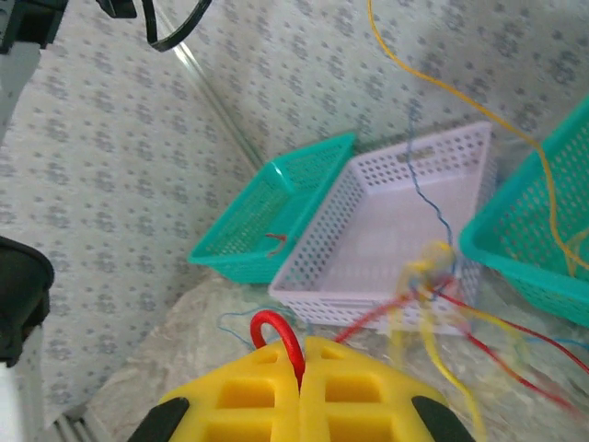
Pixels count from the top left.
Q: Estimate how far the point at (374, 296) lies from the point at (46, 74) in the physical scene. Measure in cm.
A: 75.7
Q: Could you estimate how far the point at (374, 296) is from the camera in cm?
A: 38.3
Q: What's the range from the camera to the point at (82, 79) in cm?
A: 74.6
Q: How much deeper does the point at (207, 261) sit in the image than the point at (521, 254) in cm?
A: 25.6
